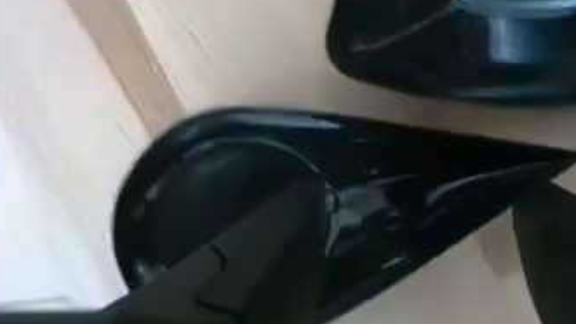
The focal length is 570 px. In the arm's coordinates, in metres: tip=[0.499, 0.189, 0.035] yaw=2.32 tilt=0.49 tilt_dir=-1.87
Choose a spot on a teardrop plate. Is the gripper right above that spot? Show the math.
Teardrop plate: pixel (214, 178)
Where the gripper would land: (424, 191)
Gap right in the image ≈ -0.044 m
Gap up in the image ≈ 0.001 m
Image right, in the arm's axes = (cos(yaw), sin(yaw)) = (cos(2.32), sin(2.32)) = (-0.681, 0.732)
Image up, in the arm's axes = (-sin(yaw), cos(yaw)) = (-0.732, -0.681)
Move = gap right × image right + gap up × image up = -0.044 × (-0.681, 0.732) + 0.001 × (-0.732, -0.681) = (0.029, -0.033) m
New position = tip + move = (0.499, 0.189) + (0.029, -0.033) = (0.528, 0.156) m
Length of the move = √(0.029² + (-0.033)²) = 0.044 m
Lined up (within 0.02 m)? 0.044 ≥ 0.02, so no
